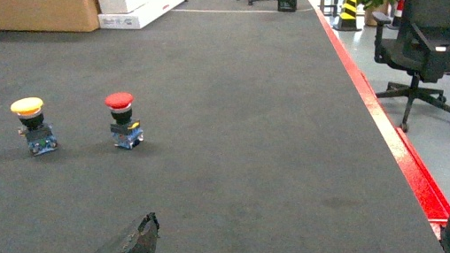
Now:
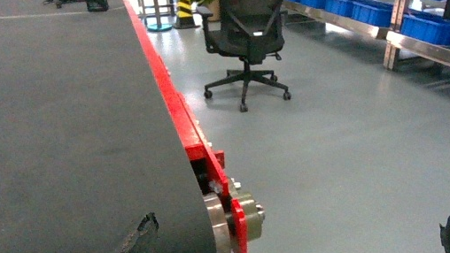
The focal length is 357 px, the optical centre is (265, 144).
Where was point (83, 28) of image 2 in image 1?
[276, 29]
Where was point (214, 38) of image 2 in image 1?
[386, 47]
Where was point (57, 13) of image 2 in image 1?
[250, 10]
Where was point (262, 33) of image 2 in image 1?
[446, 48]
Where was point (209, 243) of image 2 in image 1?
out of view
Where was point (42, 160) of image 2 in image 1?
[258, 195]
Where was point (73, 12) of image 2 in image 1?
[265, 11]
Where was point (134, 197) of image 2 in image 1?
out of view
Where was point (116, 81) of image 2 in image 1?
[320, 99]
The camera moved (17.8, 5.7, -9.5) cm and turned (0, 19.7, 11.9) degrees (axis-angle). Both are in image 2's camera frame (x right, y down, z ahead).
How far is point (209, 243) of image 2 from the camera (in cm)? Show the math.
Match in image 1: out of view, so can't triangulate
Estimated depth ≈ 42.9 cm
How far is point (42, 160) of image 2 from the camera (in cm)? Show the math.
Match in image 1: (258, 195)
Lens distortion: small
Corrected for the turn = (258, 195) rotated by (0, -19.7, -11.9) degrees = (142, 212)
Disparity in x = 142 - 42 = 100 px
Pixels from centre = 142 - 265 = -123 px
Depth = (focal length · move right - pixels from centre · move ahead) / disparity = (357 · 17.8 - (-123) · (-9.5)) / 100 = (6354.6 - 1168.5) / 100 = 5186.1 / 100 = 51.9 cm
